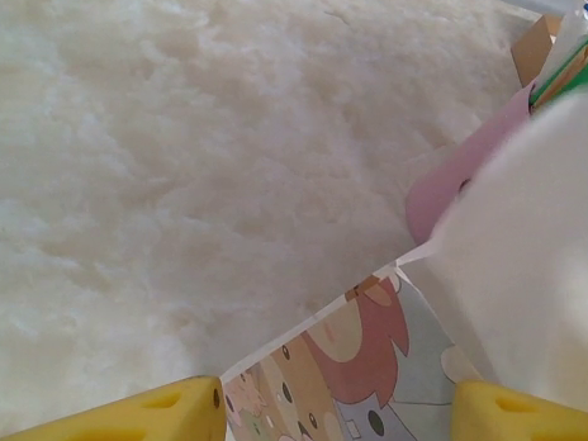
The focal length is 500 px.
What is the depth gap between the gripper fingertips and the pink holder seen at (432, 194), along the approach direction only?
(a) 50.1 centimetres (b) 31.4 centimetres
(b) 31.4 centimetres
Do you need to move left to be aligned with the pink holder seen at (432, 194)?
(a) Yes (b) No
(b) No
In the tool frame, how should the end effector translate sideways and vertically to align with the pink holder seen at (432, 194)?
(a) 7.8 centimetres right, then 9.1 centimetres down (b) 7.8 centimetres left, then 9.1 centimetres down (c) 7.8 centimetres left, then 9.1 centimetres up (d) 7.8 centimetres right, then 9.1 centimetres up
(a) 7.8 centimetres right, then 9.1 centimetres down
